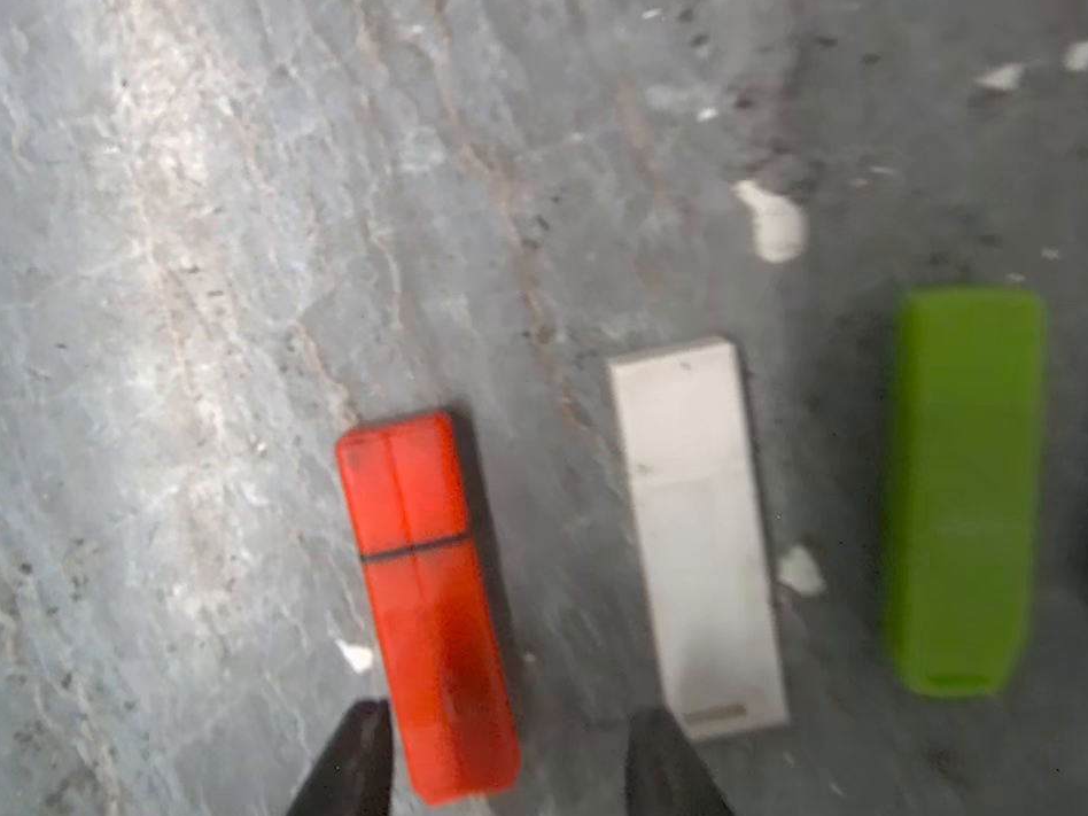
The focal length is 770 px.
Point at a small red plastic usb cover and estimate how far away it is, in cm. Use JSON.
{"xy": [451, 717], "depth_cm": 11.5}
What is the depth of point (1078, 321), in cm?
12.0
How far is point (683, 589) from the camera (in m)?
0.123
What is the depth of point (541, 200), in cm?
11.5
